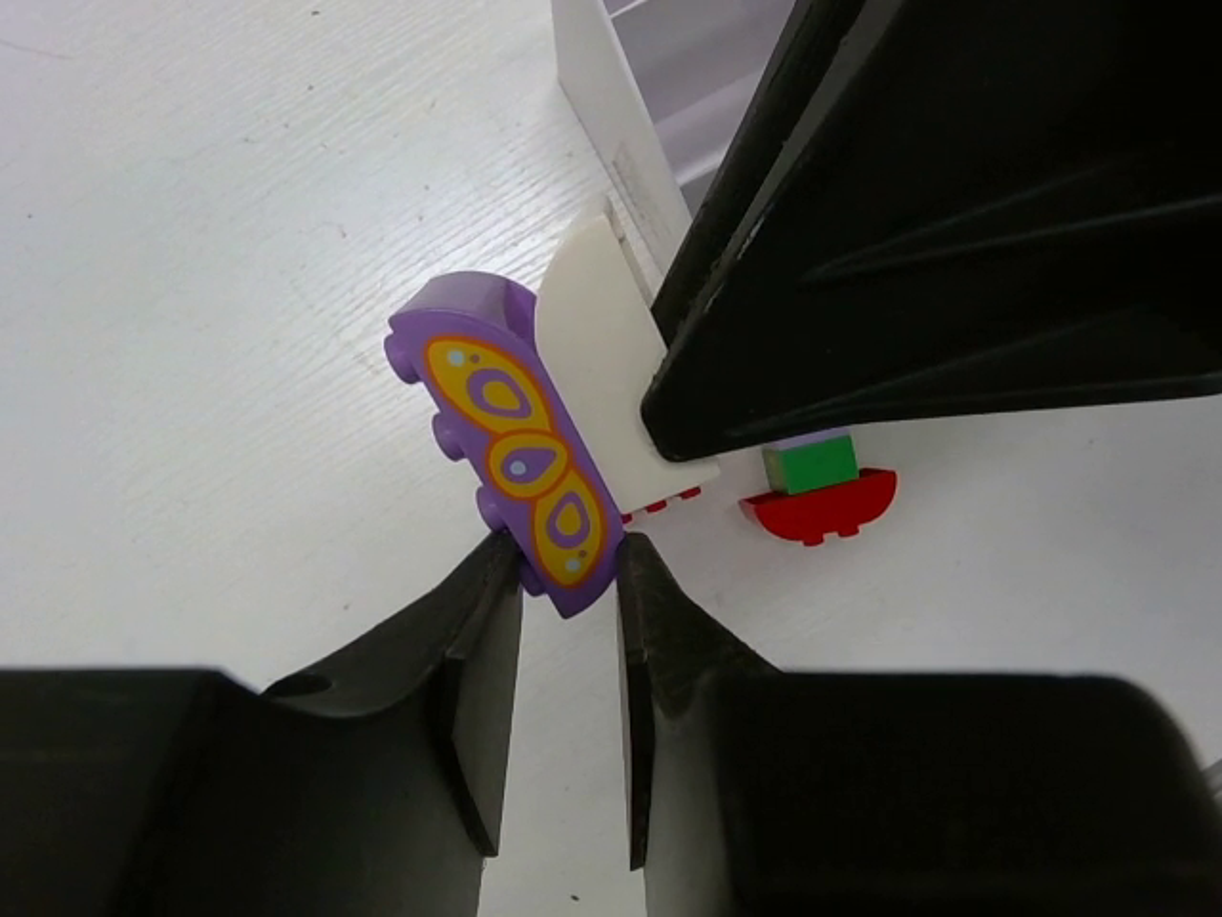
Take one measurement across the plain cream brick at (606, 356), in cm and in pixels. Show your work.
Actual size ≈ 4.5 cm
Edges: (561, 246), (665, 497)
Size in pixels = sqrt((665 - 561)^2 + (497 - 246)^2) = 272 px
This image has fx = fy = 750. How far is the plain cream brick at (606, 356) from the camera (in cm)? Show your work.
Distance = focal length * actual size / size in pixels = 750 * 4.5 / 272 = 12.4 cm
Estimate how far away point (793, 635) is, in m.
0.353
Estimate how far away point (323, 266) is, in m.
0.340
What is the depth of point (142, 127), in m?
0.335
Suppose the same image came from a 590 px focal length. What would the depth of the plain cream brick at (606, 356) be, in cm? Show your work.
Distance = focal length * actual size / size in pixels = 590 * 4.5 / 272 = 9.8 cm
